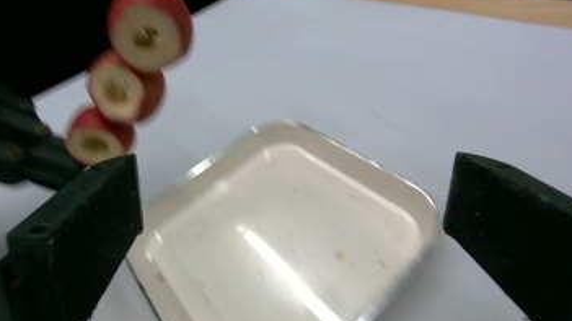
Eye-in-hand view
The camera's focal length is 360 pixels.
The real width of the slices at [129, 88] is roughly thirty millimetres.
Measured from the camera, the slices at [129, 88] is one hundred forty-six millimetres away.
